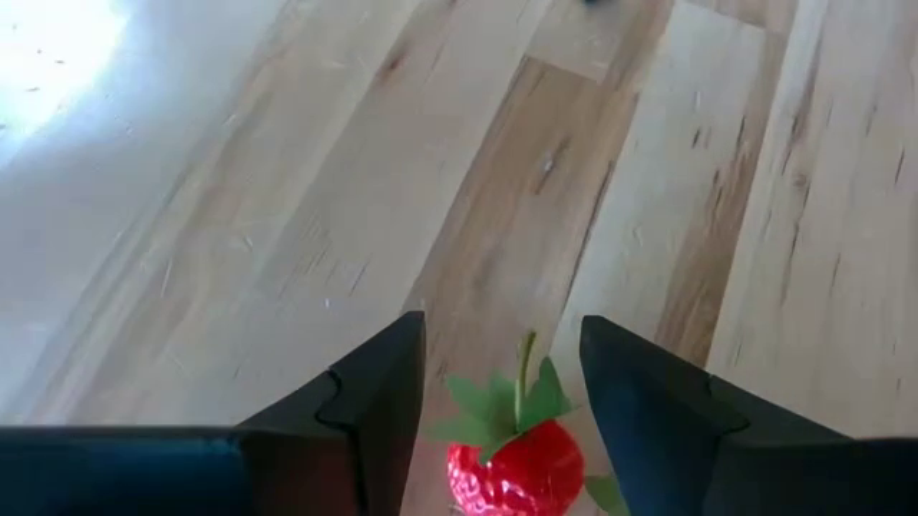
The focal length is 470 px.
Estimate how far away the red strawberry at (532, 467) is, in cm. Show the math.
Actual size ~ 3.2 cm
Opposite edges: (448, 467), (583, 467)
Apparent size = 583 - 448 = 135 px
Depth = focal length * actual size / apparent size = 470 * 3.2 / 135 = 11.1 cm
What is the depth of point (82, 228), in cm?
13.9
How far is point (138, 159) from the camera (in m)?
0.147
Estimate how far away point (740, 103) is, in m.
0.163
